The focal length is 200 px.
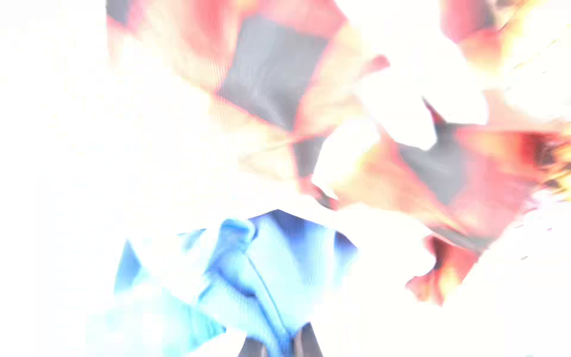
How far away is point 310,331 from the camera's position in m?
0.070

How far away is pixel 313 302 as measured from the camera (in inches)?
3.56

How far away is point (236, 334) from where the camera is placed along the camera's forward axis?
7.6 cm

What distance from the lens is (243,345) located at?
63 mm
